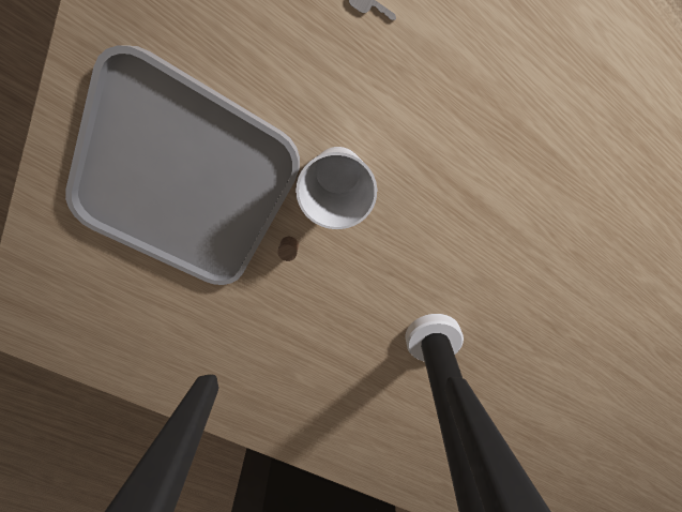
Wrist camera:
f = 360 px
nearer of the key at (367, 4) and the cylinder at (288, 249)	The key
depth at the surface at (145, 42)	38.7 centimetres
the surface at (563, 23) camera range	37.5 centimetres
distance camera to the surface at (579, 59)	39.1 centimetres
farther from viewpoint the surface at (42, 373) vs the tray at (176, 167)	The surface at (42, 373)
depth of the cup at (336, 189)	46.5 centimetres
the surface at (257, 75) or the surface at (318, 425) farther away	The surface at (318, 425)
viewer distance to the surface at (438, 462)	78.0 centimetres
